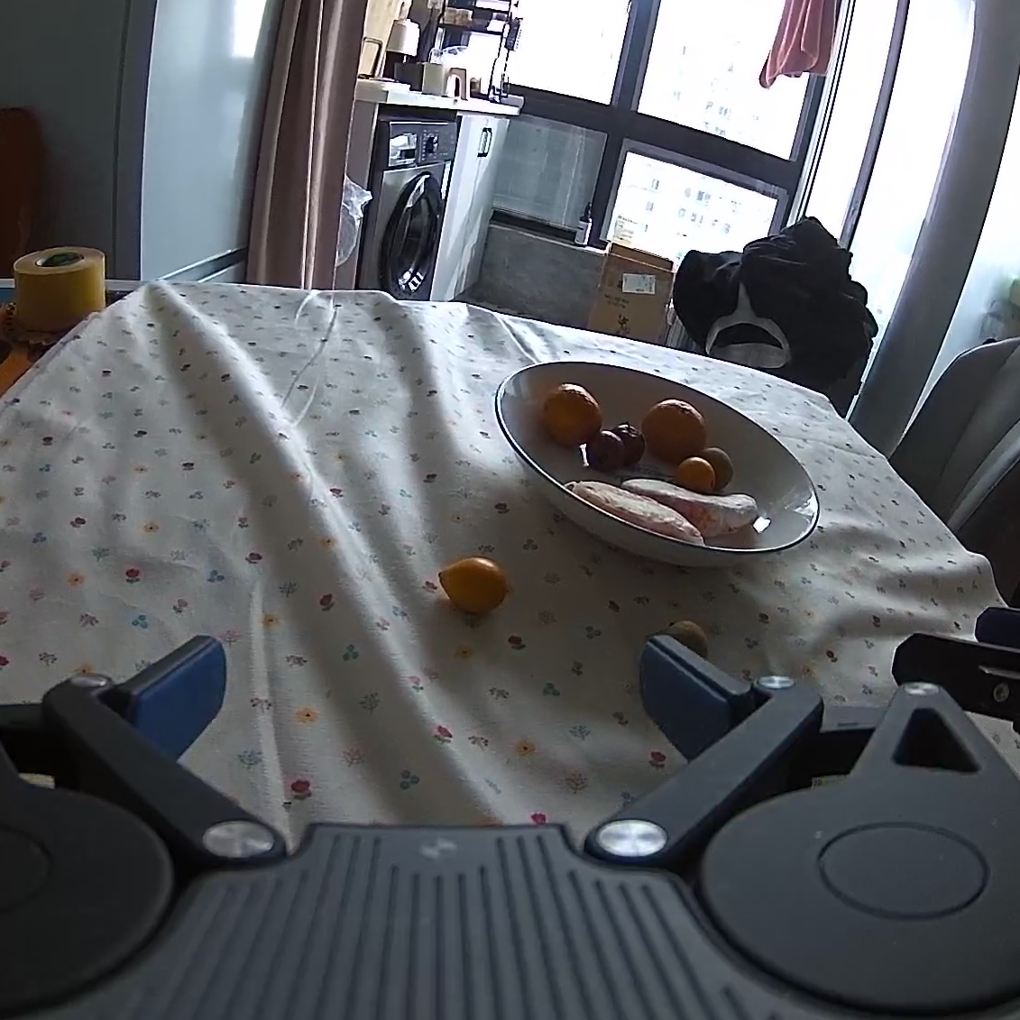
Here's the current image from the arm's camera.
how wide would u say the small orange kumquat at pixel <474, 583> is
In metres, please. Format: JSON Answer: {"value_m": 0.028}
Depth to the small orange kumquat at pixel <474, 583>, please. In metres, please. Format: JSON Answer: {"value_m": 0.291}
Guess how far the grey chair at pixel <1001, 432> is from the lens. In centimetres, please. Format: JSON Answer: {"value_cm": 92.0}
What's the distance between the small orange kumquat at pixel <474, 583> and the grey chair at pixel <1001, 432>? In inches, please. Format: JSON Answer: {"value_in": 48.4}
